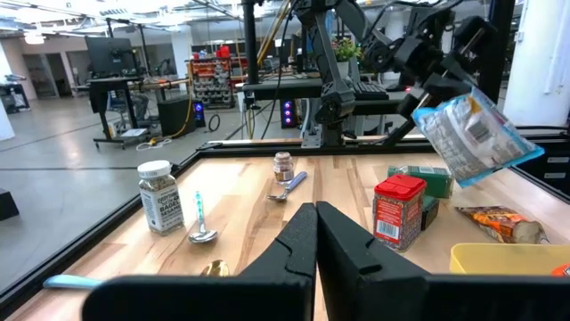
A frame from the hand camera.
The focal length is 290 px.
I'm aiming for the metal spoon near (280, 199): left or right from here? left
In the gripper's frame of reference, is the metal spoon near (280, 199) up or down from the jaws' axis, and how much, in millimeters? down: 183 millimeters
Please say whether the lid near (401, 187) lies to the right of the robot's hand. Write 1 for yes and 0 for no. 1
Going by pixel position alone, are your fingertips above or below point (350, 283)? above
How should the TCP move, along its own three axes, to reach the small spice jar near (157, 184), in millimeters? left: 204 millimeters; down: 118 millimeters; forward: 291 millimeters
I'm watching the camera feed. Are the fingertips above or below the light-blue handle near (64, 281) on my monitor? above
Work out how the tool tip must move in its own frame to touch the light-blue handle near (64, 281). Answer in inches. left: 11.0 inches; down: 7.7 inches; forward: 7.0 inches
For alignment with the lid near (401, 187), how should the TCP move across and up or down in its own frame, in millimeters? right: 133 millimeters; down: 98 millimeters
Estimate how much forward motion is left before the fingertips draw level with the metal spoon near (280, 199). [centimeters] 37.0 centimeters
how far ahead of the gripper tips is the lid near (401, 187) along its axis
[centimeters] 23.6 centimeters
